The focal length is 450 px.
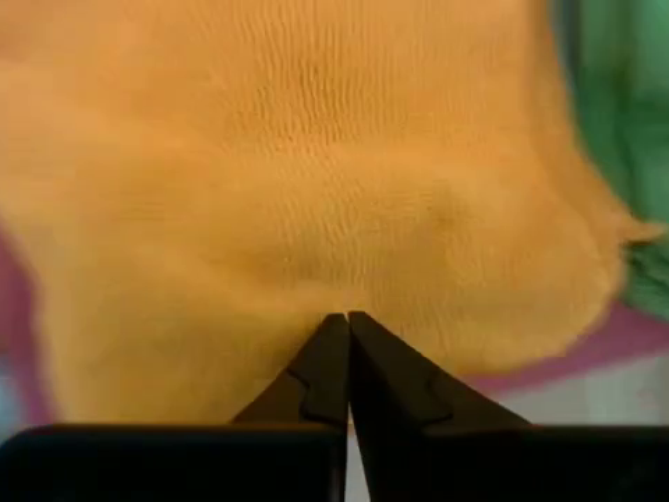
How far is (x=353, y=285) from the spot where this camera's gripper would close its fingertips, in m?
0.01

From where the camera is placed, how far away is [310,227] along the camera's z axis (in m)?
0.10

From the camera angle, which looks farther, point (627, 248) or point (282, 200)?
point (627, 248)

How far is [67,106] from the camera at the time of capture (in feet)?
0.33

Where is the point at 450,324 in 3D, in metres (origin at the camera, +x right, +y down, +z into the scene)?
(0.029, 0.018, 0.115)

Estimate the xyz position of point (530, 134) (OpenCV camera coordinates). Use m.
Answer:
(0.051, -0.030, 0.122)

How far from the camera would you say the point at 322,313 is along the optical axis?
0.11 meters

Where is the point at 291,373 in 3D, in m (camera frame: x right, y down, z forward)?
(-0.007, 0.020, 0.072)

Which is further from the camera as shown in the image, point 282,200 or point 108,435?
point 282,200

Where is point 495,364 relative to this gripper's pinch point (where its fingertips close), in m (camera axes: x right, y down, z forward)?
(0.040, 0.010, 0.010)

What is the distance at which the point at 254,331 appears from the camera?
0.10 metres

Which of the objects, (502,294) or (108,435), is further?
(502,294)

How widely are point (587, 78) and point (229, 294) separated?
0.376 ft

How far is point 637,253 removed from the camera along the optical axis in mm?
126

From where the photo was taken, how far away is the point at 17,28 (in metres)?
0.10

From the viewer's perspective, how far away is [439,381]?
7.1cm

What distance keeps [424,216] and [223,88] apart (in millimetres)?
57

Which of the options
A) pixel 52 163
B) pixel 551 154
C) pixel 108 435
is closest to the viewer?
pixel 108 435

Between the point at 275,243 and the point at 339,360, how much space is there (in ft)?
0.12

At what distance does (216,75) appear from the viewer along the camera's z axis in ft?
0.35

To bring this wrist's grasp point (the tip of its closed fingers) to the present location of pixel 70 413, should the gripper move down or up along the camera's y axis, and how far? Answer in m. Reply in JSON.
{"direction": "down", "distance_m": 0.020}

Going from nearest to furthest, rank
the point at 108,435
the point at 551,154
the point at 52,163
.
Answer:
the point at 108,435 → the point at 52,163 → the point at 551,154

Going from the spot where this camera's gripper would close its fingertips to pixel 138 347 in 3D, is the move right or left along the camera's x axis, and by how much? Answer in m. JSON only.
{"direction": "left", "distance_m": 0.047}

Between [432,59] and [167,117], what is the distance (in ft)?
0.22

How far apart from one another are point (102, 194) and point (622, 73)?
0.456 feet

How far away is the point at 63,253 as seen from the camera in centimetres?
10.0
